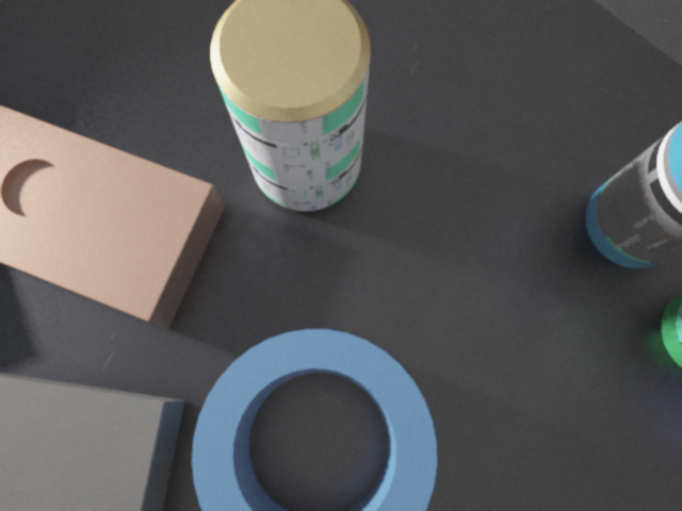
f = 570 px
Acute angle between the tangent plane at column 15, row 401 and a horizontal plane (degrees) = 0 deg
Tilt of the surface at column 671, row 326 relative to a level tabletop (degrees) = 90 deg
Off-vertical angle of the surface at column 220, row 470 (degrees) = 90 deg
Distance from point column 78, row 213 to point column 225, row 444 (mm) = 146 mm
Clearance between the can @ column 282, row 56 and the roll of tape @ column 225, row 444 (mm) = 75 mm
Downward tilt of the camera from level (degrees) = 76 deg
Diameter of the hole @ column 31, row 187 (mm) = 33 mm
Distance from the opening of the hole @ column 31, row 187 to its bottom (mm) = 4 mm
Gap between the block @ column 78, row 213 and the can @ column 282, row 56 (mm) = 23 mm
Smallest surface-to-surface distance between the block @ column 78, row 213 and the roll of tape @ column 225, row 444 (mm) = 50 mm
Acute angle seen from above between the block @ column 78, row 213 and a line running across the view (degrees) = 21 deg
